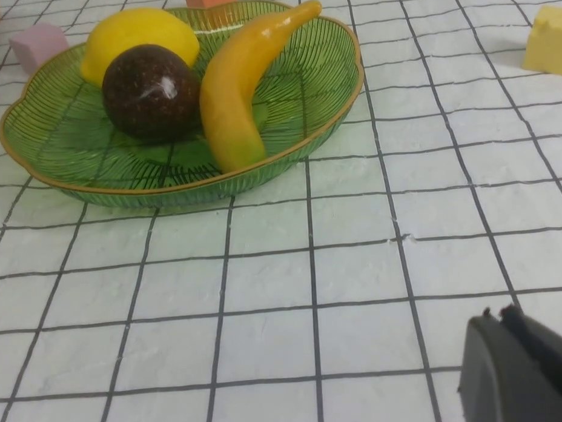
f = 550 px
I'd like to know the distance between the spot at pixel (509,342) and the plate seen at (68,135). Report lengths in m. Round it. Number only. 0.39
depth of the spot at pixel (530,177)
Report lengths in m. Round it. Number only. 0.33
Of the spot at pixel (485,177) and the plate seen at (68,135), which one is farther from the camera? plate seen at (68,135)
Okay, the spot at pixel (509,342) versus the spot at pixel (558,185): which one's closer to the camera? spot at pixel (509,342)
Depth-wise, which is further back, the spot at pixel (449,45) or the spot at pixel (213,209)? spot at pixel (449,45)
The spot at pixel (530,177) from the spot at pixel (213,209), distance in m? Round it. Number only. 0.19
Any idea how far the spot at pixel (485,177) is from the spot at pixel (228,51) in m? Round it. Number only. 0.18
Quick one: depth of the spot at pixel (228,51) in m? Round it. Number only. 0.36
